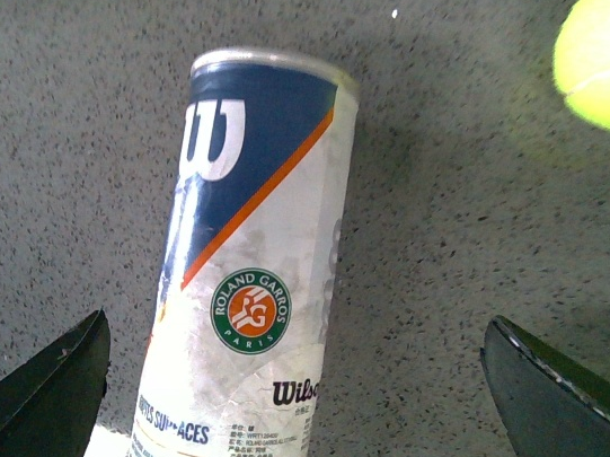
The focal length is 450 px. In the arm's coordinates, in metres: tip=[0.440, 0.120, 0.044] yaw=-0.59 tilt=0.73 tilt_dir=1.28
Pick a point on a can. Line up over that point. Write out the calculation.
Can: pixel (232, 372)
Going straight down, the gripper lands at: (320, 317)
Gap right in the picture ~ -0.029 m
Gap up in the picture ~ -0.019 m
Picture right, in the arm's axes = (cos(yaw), sin(yaw)) = (cos(-0.59), sin(-0.59)) = (0.831, -0.556)
Picture up, in the arm's axes = (-sin(yaw), cos(yaw)) = (0.556, 0.831)
Move = gap right * picture right + gap up * picture up = -0.029 * (0.831, -0.556) + (-0.019) * (0.556, 0.831) = (-0.035, 0.000) m
Target = tip + move = (0.440, 0.120) + (-0.035, 0.000) = (0.405, 0.120) m
Length of the move = sqrt((-0.035)**2 + 0.000**2) = 0.035 m
Already lined up (within 0.02 m)? 0.035 >= 0.02, so no
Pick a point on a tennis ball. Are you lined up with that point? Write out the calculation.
Tennis ball: pixel (583, 47)
Going straight down, the gripper lands at: (320, 317)
Gap right in the picture ~ 0.100 m
Gap up in the picture ~ 0.101 m
Picture right, in the arm's axes = (cos(yaw), sin(yaw)) = (cos(-0.59), sin(-0.59)) = (0.831, -0.556)
Picture up, in the arm's axes = (-sin(yaw), cos(yaw)) = (0.556, 0.831)
Move = gap right * picture right + gap up * picture up = 0.100 * (0.831, -0.556) + 0.101 * (0.556, 0.831) = (0.139, 0.028) m
Target = tip + move = (0.440, 0.120) + (0.139, 0.028) = (0.579, 0.148) m
Length of the move = sqrt(0.139**2 + 0.028**2) = 0.142 m
Lined up (within 0.02 m)? 0.142 >= 0.02, so no
